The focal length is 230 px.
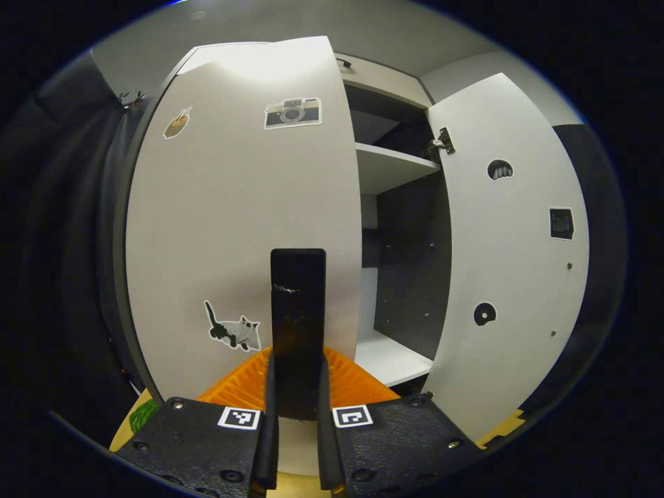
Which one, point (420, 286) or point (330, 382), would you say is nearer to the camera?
point (330, 382)

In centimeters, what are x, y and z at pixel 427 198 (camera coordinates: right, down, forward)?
(20.3, -11.7, 42.2)

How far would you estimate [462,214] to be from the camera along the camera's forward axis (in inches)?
12.90

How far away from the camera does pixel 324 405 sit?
0.071 metres

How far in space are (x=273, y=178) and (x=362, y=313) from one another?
0.561 metres

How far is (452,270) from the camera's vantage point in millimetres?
356

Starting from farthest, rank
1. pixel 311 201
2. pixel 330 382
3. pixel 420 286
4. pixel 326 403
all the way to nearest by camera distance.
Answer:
pixel 420 286
pixel 311 201
pixel 330 382
pixel 326 403

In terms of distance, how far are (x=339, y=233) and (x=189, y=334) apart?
0.560 ft

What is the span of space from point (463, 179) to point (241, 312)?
38.8cm

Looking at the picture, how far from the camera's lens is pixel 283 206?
0.523 ft

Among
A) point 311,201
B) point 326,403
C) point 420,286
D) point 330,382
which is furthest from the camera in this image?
point 420,286

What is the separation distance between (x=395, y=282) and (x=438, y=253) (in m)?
0.174

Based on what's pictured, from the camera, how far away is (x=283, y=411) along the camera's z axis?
0.106 metres

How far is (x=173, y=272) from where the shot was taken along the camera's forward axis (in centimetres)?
16.3

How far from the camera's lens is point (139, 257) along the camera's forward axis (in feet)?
0.539

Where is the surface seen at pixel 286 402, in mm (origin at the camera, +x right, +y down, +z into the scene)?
(-24, 111, 107)

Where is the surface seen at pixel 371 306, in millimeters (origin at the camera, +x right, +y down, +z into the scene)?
(121, 193, 633)

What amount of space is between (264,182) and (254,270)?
79 mm

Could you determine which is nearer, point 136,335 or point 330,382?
point 330,382

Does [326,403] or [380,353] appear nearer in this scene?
[326,403]

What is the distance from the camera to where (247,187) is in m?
0.162

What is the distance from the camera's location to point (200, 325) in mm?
160

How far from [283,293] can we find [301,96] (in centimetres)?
20.7
